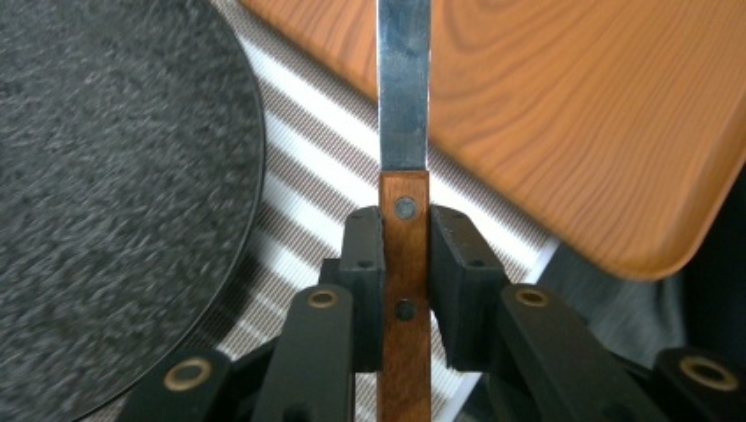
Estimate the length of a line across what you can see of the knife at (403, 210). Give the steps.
Real span ≈ 1.1 cm
Edge pixels: (380, 210), (428, 210)
Span in pixels = 428 - 380 = 48 px
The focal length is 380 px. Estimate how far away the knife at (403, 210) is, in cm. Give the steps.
Distance from the camera = focal length × real span / span in pixels = 380 × 1.1 / 48 = 8.7 cm
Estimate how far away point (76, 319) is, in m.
0.142
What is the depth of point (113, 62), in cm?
16.6
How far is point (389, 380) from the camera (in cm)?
9.4
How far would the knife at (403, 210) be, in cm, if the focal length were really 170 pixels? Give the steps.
Distance from the camera = focal length × real span / span in pixels = 170 × 1.1 / 48 = 3.9 cm
